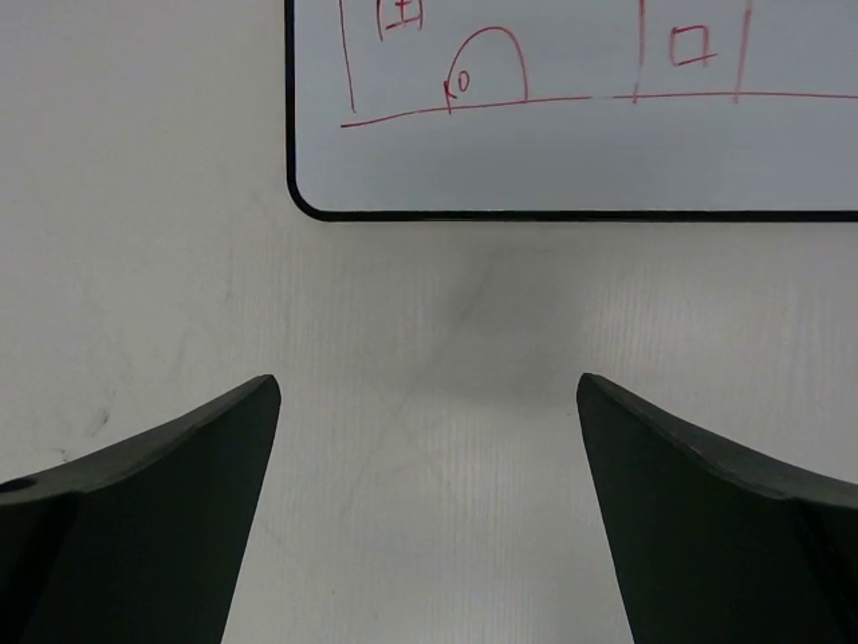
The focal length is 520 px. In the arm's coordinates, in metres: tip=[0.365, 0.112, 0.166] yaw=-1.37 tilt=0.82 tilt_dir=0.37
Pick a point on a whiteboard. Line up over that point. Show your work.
Whiteboard: at (433, 106)
Where the gripper would land: (477, 339)
Gap right in the image ~ -0.025 m
Gap up in the image ~ 0.132 m
Image right, in the arm's axes = (cos(yaw), sin(yaw)) = (cos(-1.37), sin(-1.37)) = (0.199, -0.980)
Image up, in the arm's axes = (-sin(yaw), cos(yaw)) = (0.980, 0.199)
Move = gap right * image right + gap up * image up = -0.025 * (0.199, -0.980) + 0.132 * (0.980, 0.199) = (0.124, 0.051) m
Goal = tip + move = (0.365, 0.112) + (0.124, 0.051) = (0.489, 0.163) m
Length of the move = sqrt(0.124**2 + 0.051**2) = 0.134 m
Already lined up (within 0.02 m)? 0.134 >= 0.02, so no
